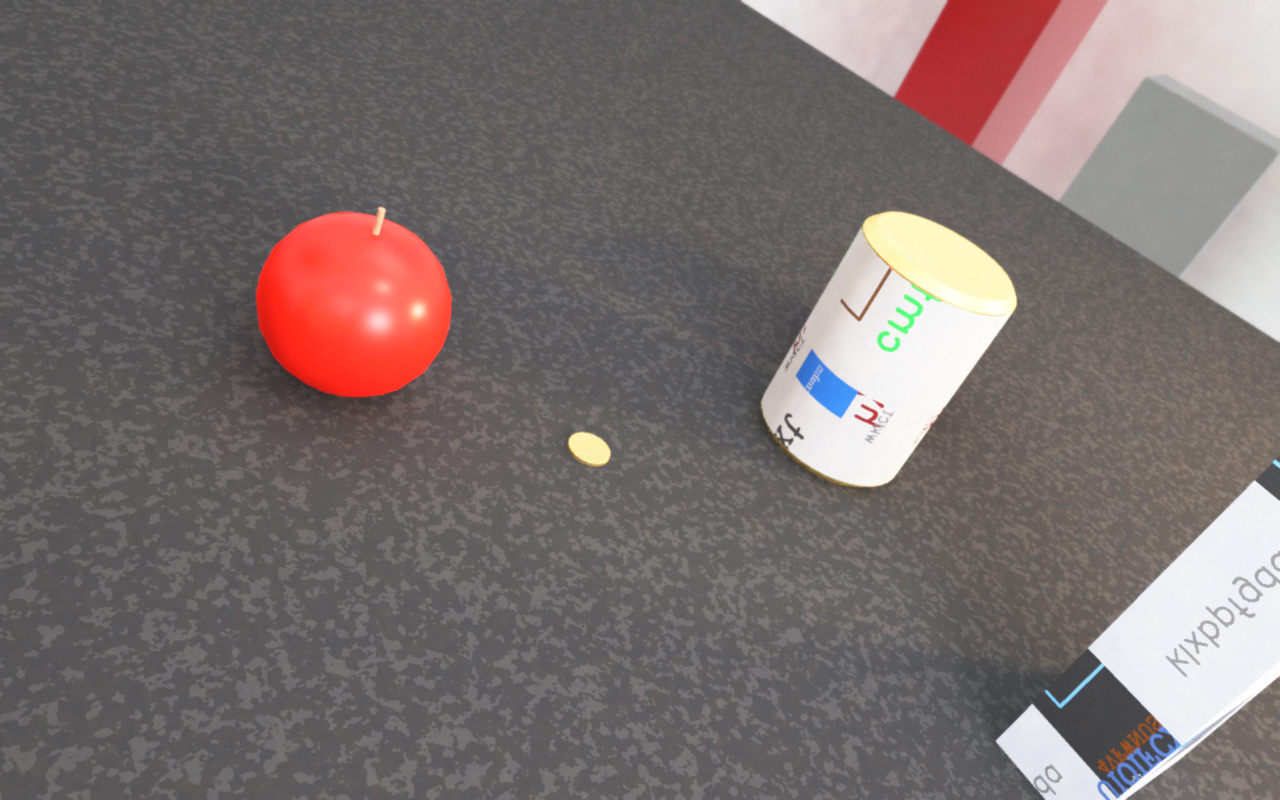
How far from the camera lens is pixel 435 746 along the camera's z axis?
29.8cm

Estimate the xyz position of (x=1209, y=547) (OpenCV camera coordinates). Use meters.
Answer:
(0.178, 0.046, 0.323)

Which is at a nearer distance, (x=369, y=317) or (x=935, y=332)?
(x=369, y=317)

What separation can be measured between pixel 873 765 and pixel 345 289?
0.24 meters

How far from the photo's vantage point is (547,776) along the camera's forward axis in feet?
1.00

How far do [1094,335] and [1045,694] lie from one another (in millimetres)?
461

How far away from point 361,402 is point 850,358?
0.673ft

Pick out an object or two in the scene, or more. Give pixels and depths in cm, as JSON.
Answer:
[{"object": "can", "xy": [885, 349], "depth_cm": 43.7}]

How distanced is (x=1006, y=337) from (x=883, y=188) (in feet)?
0.65

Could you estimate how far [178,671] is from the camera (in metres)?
0.29

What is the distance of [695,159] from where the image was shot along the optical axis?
0.73m

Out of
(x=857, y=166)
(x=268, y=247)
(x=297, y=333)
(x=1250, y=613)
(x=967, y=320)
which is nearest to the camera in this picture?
(x=1250, y=613)

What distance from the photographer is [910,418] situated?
45.6 centimetres

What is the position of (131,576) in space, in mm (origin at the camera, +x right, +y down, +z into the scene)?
(-149, 52, 303)

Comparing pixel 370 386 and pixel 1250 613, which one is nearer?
pixel 1250 613

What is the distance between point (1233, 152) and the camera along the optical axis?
2.73 m

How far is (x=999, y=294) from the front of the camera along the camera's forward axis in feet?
1.43

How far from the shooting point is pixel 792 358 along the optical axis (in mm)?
479
